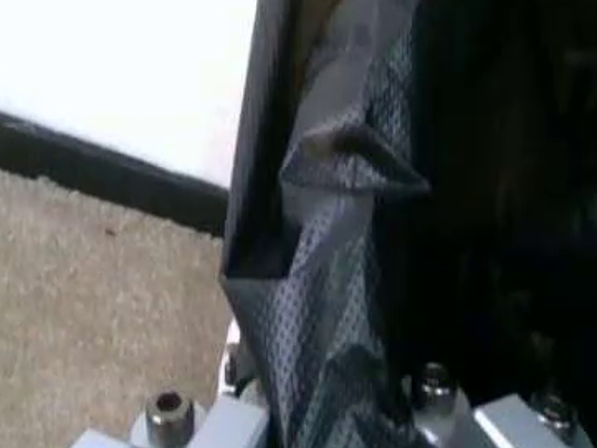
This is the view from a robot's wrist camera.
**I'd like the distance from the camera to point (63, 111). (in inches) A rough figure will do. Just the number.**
20

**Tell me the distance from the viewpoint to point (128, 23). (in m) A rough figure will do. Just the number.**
0.45

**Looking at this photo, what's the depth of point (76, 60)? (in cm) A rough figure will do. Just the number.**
47

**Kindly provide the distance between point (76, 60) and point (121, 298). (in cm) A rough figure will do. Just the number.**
17

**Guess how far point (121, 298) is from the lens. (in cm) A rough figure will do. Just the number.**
50

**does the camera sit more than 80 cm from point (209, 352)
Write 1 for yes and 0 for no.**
0

